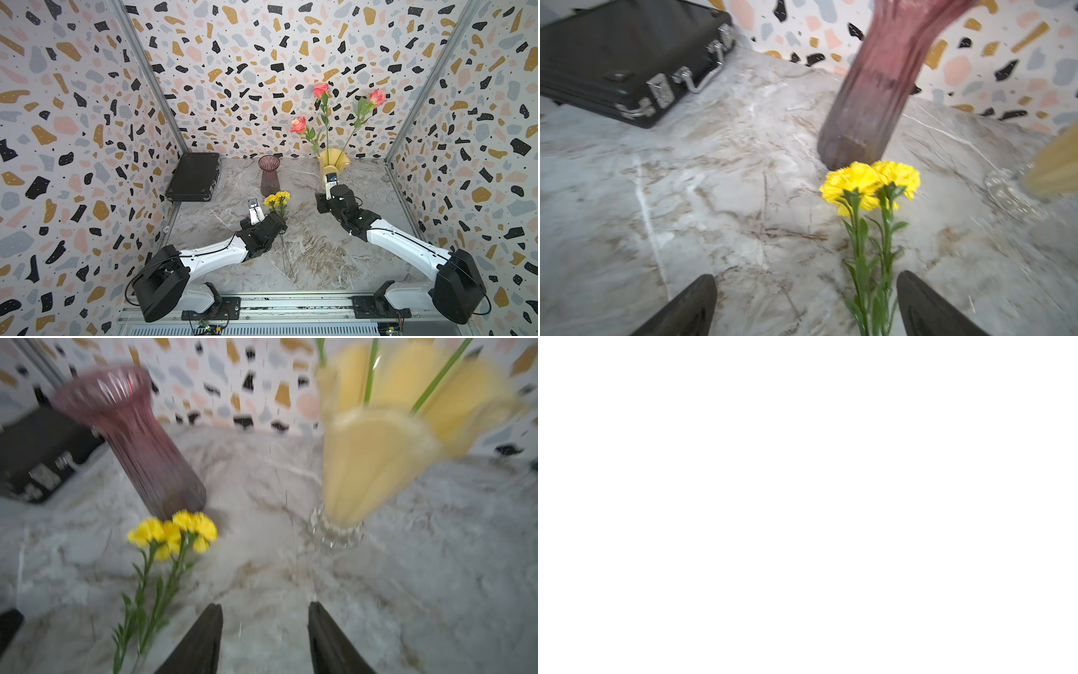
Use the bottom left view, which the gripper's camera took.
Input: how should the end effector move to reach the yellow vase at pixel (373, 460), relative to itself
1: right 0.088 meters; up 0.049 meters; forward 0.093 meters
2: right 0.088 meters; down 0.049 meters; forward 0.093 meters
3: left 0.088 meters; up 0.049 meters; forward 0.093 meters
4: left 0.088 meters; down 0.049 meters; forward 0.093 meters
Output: 1
